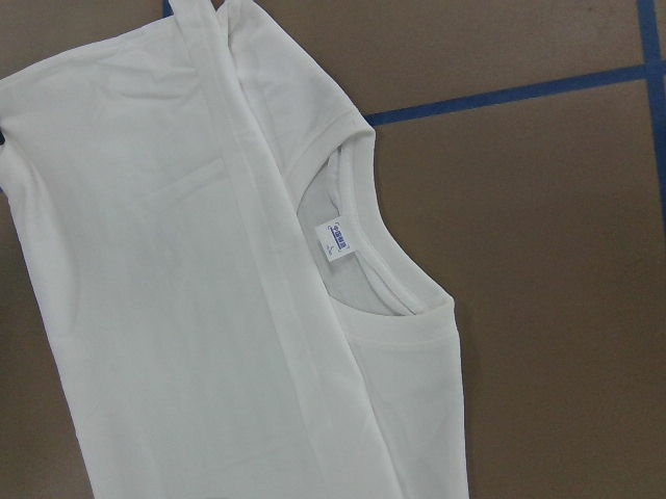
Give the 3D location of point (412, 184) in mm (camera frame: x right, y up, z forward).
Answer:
(60, 49, 369)

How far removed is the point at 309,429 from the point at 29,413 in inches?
12.15

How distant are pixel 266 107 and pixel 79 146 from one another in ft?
0.61

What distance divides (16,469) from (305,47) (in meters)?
0.50

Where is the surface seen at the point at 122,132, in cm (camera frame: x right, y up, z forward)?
(-19.5, 10.6, 44.3)

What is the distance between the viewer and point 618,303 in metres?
0.32

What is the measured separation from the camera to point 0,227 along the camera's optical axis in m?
0.52

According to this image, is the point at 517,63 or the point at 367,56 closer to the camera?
the point at 517,63

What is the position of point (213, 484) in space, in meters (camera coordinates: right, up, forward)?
(-0.097, -0.192, 0.388)

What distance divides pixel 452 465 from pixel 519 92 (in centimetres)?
27.2

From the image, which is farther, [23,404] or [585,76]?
[23,404]

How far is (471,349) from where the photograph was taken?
34.4 cm

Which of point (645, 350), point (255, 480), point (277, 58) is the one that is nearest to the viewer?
point (645, 350)

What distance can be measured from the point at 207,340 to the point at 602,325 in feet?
0.97

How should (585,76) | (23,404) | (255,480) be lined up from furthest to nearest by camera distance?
(23,404)
(255,480)
(585,76)

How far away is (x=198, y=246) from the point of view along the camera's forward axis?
40.8 cm

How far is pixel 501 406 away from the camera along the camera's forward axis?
1.096ft

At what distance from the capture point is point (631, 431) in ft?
1.01

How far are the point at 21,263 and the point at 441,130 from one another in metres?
0.44

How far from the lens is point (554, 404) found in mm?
323

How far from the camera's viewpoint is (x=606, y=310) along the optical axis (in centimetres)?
31.8

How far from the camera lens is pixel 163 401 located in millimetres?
408

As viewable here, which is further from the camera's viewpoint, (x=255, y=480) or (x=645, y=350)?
(x=255, y=480)
